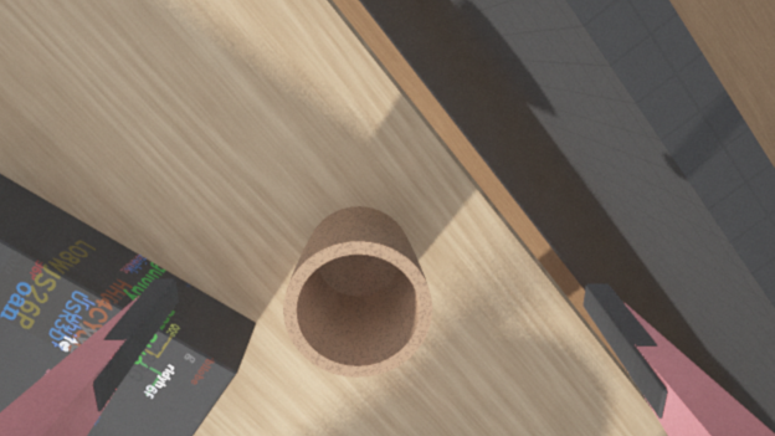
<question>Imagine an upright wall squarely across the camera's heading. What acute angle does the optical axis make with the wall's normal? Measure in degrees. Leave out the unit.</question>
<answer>72</answer>
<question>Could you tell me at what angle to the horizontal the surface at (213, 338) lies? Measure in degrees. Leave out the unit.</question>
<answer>90</answer>
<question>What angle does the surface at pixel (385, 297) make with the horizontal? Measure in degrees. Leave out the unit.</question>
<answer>85</answer>
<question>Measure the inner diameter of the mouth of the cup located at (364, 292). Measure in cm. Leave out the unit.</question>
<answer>5</answer>
